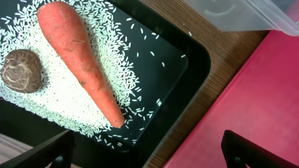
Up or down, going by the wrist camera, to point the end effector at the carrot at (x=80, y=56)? up
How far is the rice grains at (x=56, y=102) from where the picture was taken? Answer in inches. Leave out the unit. 7.5
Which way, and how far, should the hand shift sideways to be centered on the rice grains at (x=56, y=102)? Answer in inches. left 4.6
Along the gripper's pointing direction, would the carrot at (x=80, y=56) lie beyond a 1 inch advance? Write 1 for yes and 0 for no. 1
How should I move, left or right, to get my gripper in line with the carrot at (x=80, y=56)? left
